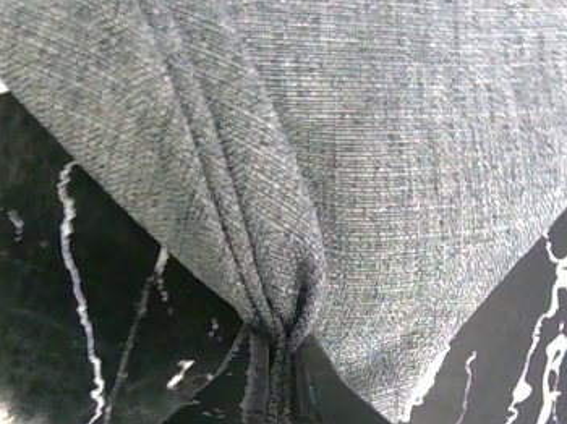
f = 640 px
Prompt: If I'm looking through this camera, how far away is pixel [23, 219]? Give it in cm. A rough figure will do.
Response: 13 cm

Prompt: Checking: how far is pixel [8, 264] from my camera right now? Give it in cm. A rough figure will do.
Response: 13 cm

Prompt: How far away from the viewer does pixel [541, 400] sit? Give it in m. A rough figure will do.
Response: 0.20 m

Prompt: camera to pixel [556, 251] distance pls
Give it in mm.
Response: 193 mm

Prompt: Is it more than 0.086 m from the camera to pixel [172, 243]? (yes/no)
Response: yes

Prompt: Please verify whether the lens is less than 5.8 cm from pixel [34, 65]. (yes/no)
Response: no

